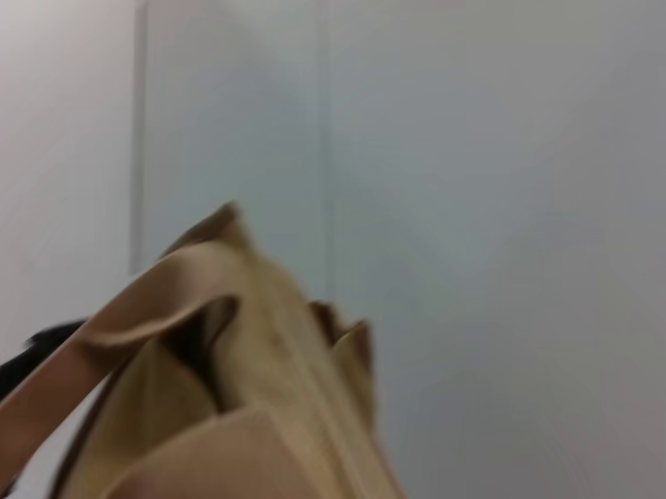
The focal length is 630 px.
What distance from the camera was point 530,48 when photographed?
18.37 inches

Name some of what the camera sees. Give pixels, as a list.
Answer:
- handle (156, 299)

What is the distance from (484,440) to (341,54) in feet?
1.17

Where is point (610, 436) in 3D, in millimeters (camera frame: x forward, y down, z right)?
(448, 131, 190)

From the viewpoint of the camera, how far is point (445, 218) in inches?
19.90

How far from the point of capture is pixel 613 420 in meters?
0.45

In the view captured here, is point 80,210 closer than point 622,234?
No

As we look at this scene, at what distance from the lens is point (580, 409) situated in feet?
1.50

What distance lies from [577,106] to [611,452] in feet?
0.80

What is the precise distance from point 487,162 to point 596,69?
98 mm

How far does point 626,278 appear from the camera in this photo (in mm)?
436

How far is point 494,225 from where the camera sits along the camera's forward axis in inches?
18.89

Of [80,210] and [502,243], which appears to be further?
[80,210]

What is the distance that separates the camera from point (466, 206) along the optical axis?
494 millimetres

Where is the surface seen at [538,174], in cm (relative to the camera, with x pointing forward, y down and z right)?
(46.1, -5.6, 14.4)

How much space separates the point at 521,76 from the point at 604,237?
0.13 m

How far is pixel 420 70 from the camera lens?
1.716 ft
